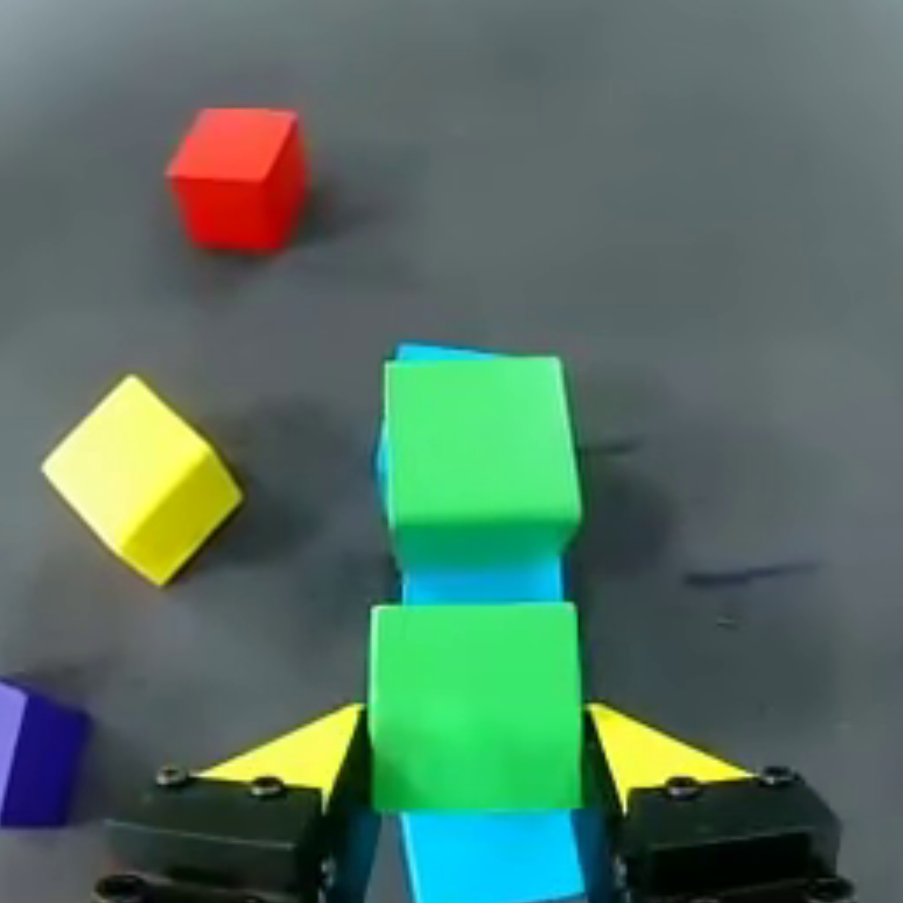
Turn the picture upside down. Is the yellow cube @ <134, 470> now to the left or right of the green cube @ <474, 684>?
right
If the box drawn around the green cube @ <474, 684> is expanded until it covers the yellow cube @ <134, 470> too, which vertical edge of the box stays where it was, the left or right one?
right
